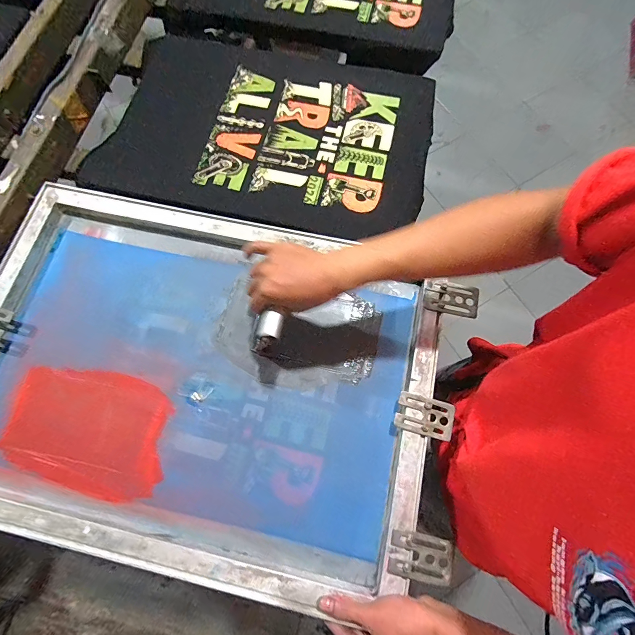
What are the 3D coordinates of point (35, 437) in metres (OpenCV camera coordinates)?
(-0.416, 0.178, 0.486)

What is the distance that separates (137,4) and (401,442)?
106.4cm

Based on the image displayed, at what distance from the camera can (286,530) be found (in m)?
0.452

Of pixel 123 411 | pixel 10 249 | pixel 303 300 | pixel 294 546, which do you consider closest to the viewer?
pixel 303 300

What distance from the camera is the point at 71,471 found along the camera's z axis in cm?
47.0

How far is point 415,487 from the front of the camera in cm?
44.3

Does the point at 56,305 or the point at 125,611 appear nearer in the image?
the point at 56,305

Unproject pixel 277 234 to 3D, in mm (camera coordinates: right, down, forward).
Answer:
(-67, -139, 553)

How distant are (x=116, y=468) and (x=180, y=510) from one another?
11.1 centimetres

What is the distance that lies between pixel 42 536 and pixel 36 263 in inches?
16.33

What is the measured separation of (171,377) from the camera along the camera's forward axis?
508 millimetres

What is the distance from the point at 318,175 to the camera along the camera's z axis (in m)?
0.623

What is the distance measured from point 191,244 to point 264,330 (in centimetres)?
27.3

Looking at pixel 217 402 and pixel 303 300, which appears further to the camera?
pixel 217 402

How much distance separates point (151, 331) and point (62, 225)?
0.262 m

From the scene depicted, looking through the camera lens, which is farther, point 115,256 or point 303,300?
point 115,256

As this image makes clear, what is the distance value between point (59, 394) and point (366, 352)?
47.9cm

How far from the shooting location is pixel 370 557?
437 millimetres

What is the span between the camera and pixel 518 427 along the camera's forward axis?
312 mm

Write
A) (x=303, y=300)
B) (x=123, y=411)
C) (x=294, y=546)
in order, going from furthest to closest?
1. (x=123, y=411)
2. (x=294, y=546)
3. (x=303, y=300)

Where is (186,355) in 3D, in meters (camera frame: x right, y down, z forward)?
(-0.206, 0.060, 0.518)

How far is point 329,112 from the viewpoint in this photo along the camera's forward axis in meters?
0.664

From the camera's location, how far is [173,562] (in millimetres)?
420
